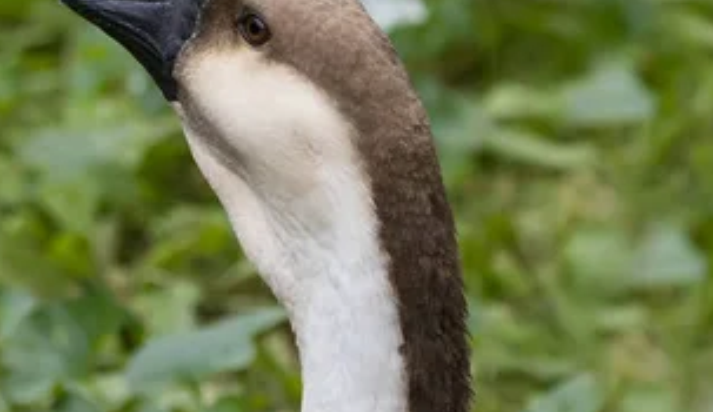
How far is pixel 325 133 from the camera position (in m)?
4.70

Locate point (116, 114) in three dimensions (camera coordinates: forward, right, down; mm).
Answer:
(9026, -506, -193)

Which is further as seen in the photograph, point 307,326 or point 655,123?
point 655,123

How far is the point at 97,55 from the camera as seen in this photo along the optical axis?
931 cm

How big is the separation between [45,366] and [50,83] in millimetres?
2692

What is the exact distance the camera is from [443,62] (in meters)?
10.0

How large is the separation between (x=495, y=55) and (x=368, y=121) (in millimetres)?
5418

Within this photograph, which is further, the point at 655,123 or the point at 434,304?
the point at 655,123

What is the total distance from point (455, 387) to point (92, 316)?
2287 mm

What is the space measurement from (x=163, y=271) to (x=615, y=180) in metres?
1.35

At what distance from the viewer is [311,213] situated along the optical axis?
15.6 feet

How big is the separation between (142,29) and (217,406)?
177 cm

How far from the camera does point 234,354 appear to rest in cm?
655

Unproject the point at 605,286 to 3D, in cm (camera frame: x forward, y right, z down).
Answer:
(884, 51, 16)

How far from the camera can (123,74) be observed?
9369 mm

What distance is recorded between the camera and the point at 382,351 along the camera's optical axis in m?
4.67

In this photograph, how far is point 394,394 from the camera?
15.4 ft

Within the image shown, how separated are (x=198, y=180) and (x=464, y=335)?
4.27 meters

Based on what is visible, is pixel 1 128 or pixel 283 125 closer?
pixel 283 125

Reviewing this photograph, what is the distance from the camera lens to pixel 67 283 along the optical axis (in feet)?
25.9

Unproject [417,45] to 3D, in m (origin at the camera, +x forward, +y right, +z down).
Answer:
(9.36, 0.13, -0.35)
